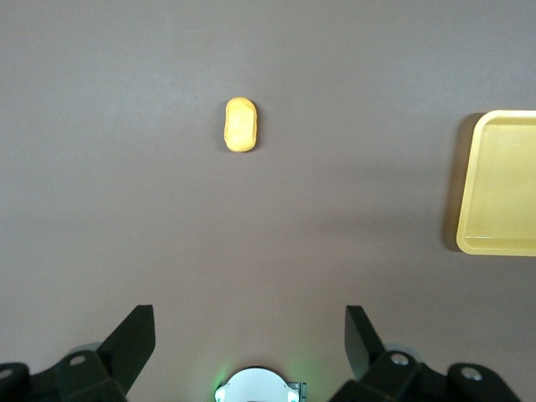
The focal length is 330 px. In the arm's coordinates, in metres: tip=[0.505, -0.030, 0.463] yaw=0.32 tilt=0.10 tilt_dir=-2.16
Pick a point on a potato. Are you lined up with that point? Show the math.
Potato: at (240, 125)
Where the gripper would land: (285, 200)
Offset right in the picture ≈ -0.070 m
Offset up in the picture ≈ 0.137 m
Picture right, in the arm's axes = (cos(yaw), sin(yaw)) = (cos(0.32), sin(0.32)) = (0.949, 0.315)
Picture up, in the arm's axes = (-sin(yaw), cos(yaw)) = (-0.315, 0.949)
Move = offset right · picture right + offset up · picture up = -0.070 · (0.949, 0.315) + 0.137 · (-0.315, 0.949) = (-0.110, 0.108) m
Target = tip + move = (0.505, -0.030) + (-0.110, 0.108) = (0.395, 0.078) m
Distance to move = √((-0.110)² + 0.108²) = 0.154 m
Lined up (within 0.02 m)? 0.154 ≥ 0.02, so no
